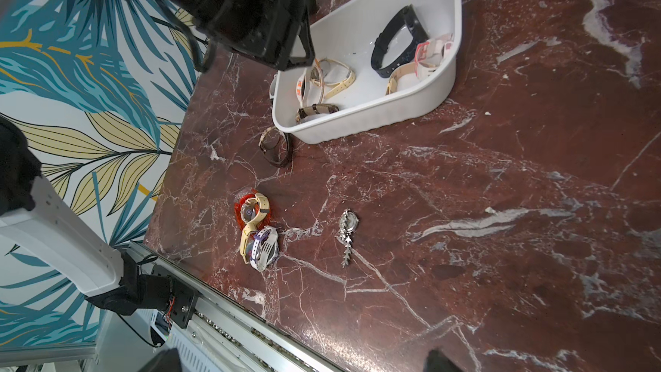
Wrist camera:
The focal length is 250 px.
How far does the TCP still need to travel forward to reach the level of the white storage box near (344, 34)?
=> 39.9 cm.
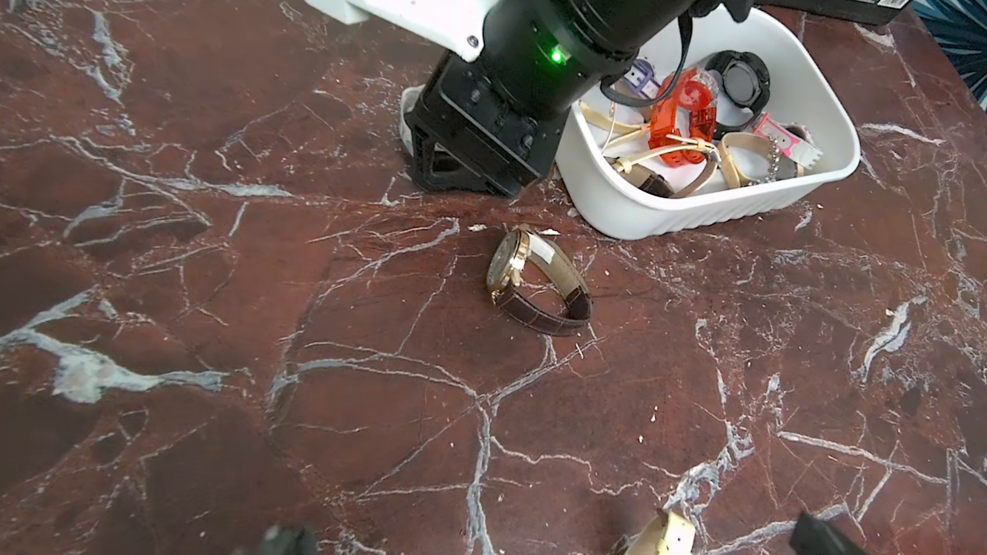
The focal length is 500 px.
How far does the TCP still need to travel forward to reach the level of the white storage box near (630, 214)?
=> 21.8 cm.
